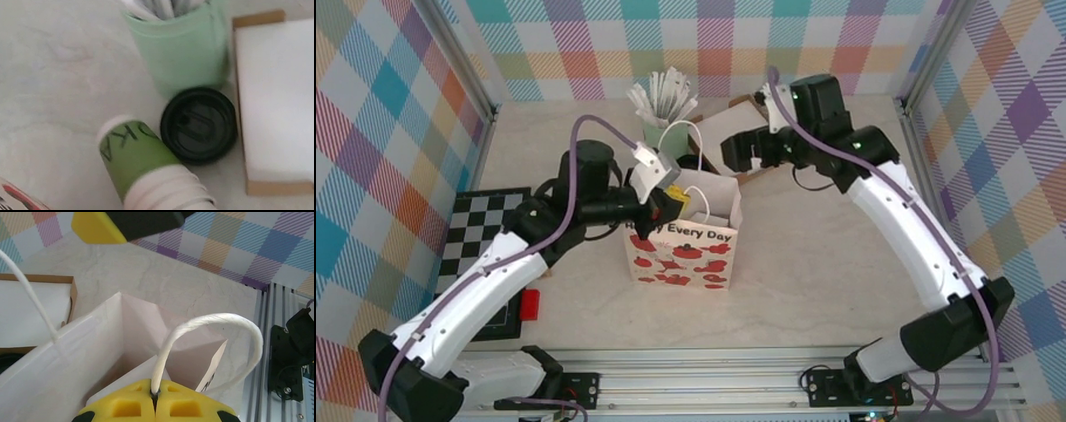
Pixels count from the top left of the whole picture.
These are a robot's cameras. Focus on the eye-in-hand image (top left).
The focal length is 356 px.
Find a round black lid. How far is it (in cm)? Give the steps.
Pixel: (199, 124)
Endpoints: (198, 87), (198, 165)
Size in the image = 165 - 87 = 78 px
Real size ~ 9.1 cm
Distance = focal length * real size / size in the image = 356 * 9.1 / 78 = 41.5 cm
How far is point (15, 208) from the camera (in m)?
0.21
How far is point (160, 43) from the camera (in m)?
0.36
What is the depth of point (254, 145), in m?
0.35
